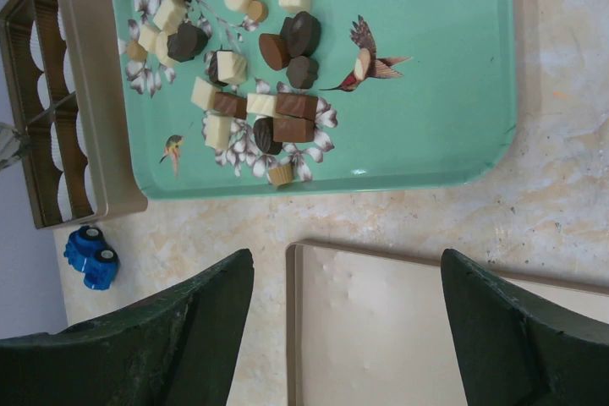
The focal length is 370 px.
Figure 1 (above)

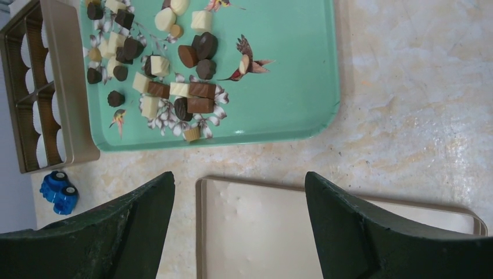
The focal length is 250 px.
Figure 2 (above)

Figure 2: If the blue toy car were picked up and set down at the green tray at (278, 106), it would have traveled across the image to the right.
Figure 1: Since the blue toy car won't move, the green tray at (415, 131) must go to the left in the image to meet it.
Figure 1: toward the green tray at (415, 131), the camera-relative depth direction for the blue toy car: closer
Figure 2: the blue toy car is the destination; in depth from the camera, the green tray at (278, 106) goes farther
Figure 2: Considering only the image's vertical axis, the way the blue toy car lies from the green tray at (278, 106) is down.
